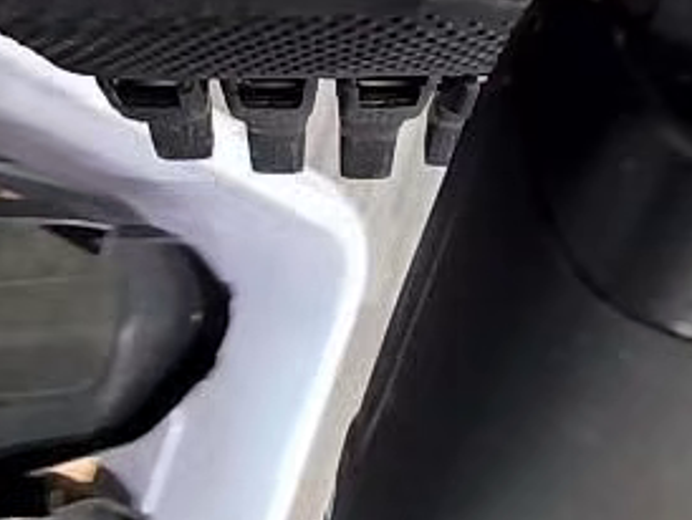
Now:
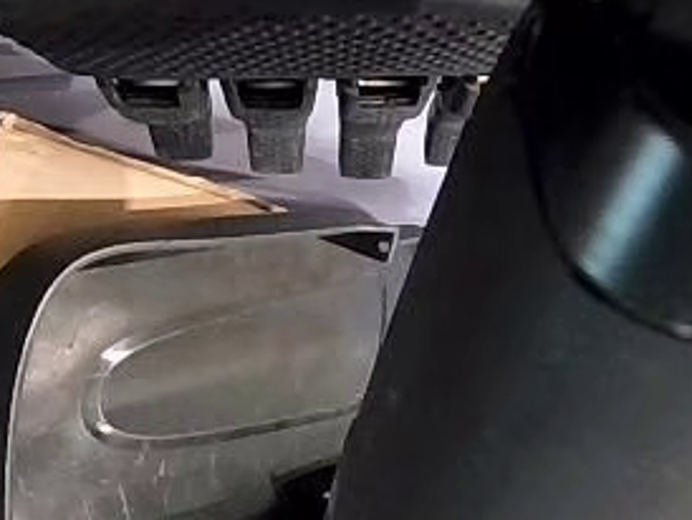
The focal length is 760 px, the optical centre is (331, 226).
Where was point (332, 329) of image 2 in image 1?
[54, 308]
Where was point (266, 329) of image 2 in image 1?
out of view
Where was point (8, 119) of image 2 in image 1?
out of view
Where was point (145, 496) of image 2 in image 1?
out of view
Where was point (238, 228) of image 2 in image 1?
out of view
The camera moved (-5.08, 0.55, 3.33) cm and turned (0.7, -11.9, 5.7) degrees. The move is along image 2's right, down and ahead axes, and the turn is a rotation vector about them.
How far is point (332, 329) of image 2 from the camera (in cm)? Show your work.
In image 1: (54, 308)
Lens distortion: small
Corrected for the turn = (54, 308) rotated by (-0.7, 11.9, -5.7) degrees = (231, 331)
Shift in x = 231 - 332 = -101 px
Pixels from centre = 231 - 331 = -100 px
Depth = (focal length * move right - pixels from centre * move ahead) / shift = (760 * (-5.08) - (-100) * 3.33) / (-101) = (-3860.8 - (-333)) / (-101) = -3527.8 / (-101) = 34.9 cm
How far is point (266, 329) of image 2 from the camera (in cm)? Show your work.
In image 1: out of view, so can't triangulate
Depth: about 32.4 cm
